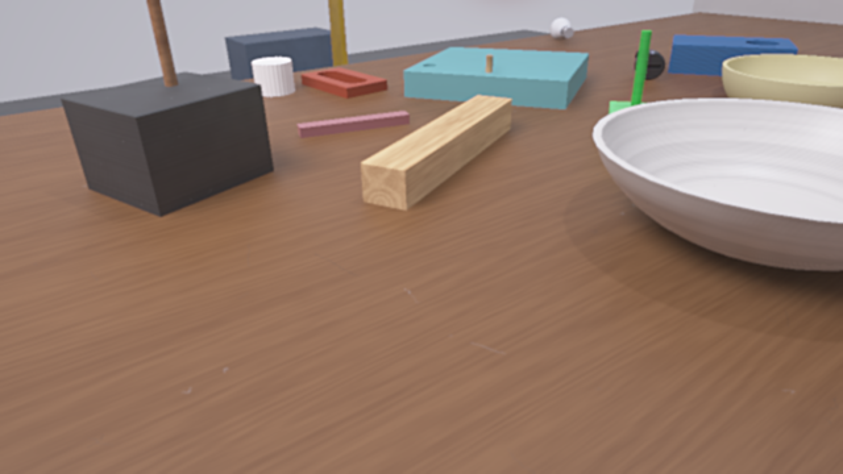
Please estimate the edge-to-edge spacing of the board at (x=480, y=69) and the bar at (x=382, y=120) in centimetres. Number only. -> 6
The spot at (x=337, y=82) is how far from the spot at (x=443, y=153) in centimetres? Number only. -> 20
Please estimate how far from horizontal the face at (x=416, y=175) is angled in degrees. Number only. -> 90
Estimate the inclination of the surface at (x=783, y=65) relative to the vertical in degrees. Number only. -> 12
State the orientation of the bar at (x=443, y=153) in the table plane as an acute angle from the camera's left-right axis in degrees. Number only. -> 62
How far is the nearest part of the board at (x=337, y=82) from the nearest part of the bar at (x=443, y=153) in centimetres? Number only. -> 12
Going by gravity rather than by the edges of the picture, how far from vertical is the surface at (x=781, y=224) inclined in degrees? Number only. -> 24
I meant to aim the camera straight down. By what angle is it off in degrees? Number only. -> 62
